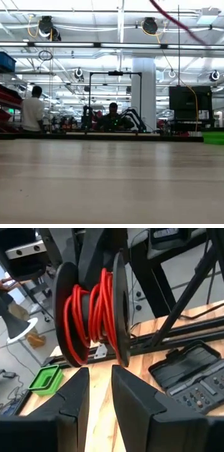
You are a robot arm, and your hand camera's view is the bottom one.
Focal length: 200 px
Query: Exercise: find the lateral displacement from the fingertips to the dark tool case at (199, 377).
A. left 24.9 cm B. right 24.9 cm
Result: B. right 24.9 cm
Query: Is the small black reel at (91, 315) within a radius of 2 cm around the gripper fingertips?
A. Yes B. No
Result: B. No
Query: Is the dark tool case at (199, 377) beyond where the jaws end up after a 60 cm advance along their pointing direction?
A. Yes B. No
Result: B. No
